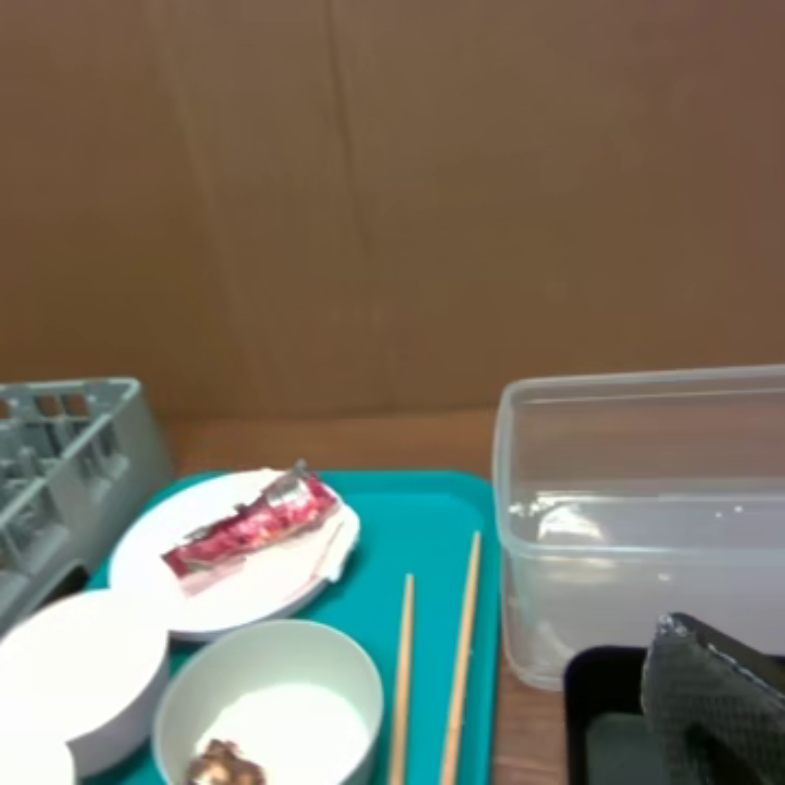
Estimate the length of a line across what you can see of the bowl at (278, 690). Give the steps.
Real size ≈ 11.9 cm
Edge pixels: (162, 702), (382, 702)
Size in the image = 382 − 162 = 220 px
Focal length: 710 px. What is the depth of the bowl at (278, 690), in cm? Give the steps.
Distance from the camera = focal length × real size / size in the image = 710 × 11.9 / 220 = 38.4 cm
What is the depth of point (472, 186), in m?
0.594
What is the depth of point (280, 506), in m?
0.552
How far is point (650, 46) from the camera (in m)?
0.514
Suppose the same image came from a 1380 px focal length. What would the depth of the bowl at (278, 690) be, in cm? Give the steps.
Distance from the camera = focal length × real size / size in the image = 1380 × 11.9 / 220 = 74.6 cm
